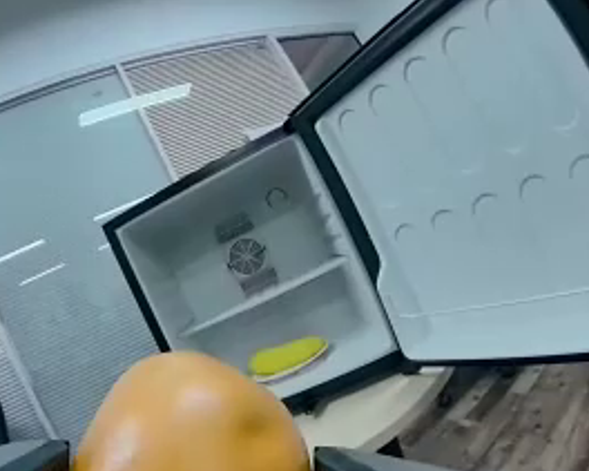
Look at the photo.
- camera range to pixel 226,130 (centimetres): 195.3
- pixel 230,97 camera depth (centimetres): 203.4
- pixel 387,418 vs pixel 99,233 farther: pixel 99,233
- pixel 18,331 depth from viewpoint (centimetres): 111.4
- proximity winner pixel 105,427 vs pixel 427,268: pixel 105,427
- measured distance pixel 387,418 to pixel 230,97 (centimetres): 198.8
